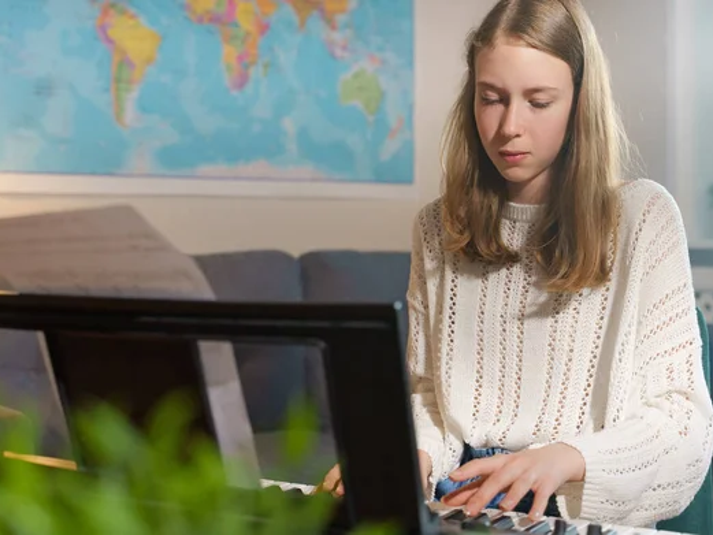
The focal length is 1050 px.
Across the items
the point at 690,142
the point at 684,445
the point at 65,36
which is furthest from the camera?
the point at 690,142

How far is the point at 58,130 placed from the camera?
2851 millimetres

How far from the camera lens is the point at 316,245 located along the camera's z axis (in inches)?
130

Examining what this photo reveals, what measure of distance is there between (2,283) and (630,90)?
6.64ft

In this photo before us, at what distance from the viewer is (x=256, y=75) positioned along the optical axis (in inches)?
125

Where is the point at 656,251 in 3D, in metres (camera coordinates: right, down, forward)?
(0.36, -0.02, 1.26)

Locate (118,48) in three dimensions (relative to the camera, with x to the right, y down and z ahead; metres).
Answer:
(-0.67, -0.61, 2.94)

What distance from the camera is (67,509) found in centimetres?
29

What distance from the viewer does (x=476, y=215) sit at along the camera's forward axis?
1370 mm

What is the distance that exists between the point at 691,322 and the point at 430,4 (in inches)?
96.6

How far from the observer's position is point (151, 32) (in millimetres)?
2990

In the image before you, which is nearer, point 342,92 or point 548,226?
point 548,226

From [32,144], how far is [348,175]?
3.30 feet

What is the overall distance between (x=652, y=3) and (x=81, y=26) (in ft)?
5.79

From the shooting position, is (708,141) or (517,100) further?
(708,141)

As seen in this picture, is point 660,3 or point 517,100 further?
point 660,3

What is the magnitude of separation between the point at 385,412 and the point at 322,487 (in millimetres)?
89

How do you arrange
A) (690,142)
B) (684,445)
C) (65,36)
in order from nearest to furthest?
1. (684,445)
2. (65,36)
3. (690,142)

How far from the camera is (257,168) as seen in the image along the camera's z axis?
3195 mm

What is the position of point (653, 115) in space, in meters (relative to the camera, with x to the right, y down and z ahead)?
(0.96, -0.49, 3.39)

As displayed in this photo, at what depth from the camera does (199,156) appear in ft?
10.2

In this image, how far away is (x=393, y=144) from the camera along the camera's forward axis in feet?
11.2

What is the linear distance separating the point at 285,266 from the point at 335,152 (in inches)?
17.6
